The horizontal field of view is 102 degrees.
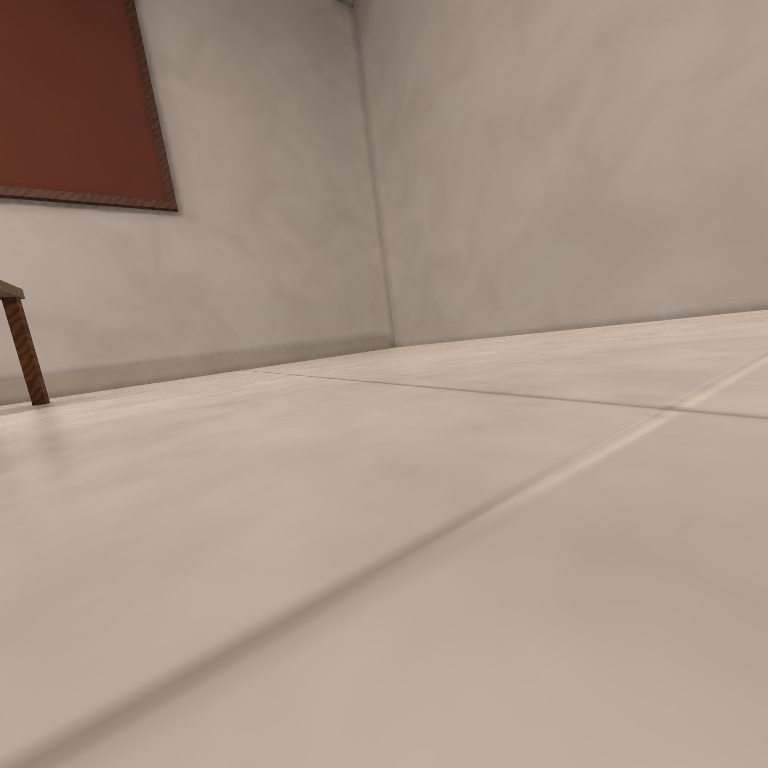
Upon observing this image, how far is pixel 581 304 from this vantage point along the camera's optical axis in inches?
61.17

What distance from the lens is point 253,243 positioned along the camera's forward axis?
238.6 centimetres

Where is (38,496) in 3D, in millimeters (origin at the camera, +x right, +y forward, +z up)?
(-208, 184, -68)

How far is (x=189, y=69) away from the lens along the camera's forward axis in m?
2.128

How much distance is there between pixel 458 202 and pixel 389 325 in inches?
48.91

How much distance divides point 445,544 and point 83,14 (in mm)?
3381

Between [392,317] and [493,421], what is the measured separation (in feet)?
9.599

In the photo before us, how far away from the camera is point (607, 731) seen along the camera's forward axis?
4.7cm

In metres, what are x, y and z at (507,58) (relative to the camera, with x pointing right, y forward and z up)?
(0.664, 1.645, 1.751)

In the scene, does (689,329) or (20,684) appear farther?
(689,329)

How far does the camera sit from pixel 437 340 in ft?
8.337

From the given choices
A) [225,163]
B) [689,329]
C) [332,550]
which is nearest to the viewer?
[332,550]

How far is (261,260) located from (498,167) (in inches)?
70.17

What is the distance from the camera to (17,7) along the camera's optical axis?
1.698m

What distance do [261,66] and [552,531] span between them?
138.09 inches

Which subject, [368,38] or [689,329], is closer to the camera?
[689,329]

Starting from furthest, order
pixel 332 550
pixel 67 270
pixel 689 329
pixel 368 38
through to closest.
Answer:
pixel 368 38 > pixel 67 270 > pixel 689 329 > pixel 332 550

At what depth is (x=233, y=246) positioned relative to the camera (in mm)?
2317

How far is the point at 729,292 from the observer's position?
3.679ft

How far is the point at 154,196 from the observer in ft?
6.696

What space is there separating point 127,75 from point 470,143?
2.221m

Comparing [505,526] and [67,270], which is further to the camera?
[67,270]

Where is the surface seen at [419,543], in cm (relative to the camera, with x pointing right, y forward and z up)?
(1.1, 9.6, -5.0)
